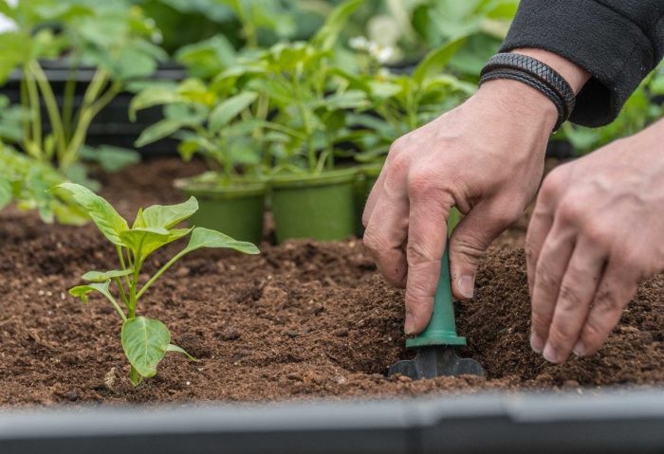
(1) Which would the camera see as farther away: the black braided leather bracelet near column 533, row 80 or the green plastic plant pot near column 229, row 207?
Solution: The green plastic plant pot is deeper.
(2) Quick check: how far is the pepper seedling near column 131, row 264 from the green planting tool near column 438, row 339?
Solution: Around 21.2 cm, point to point.
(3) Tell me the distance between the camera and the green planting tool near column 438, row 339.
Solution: Roughly 89.9 cm.
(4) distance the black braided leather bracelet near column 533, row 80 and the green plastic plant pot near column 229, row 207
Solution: Best guess: 49.2 cm.
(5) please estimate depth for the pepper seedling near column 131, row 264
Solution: The pepper seedling near column 131, row 264 sits about 92.0 cm away.
